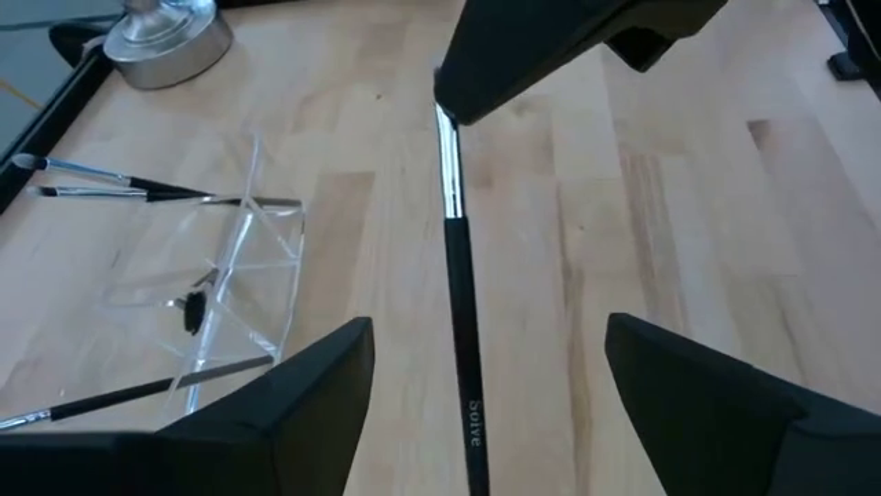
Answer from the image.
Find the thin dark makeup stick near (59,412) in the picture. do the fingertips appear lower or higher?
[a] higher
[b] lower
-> [a] higher
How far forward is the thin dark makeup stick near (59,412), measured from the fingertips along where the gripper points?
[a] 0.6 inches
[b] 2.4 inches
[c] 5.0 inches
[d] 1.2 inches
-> [b] 2.4 inches
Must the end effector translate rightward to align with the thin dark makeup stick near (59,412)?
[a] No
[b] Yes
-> [a] No
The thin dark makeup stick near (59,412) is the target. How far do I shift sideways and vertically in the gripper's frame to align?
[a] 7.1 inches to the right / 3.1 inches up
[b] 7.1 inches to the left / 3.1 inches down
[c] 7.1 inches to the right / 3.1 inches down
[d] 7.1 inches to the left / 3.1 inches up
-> [b] 7.1 inches to the left / 3.1 inches down
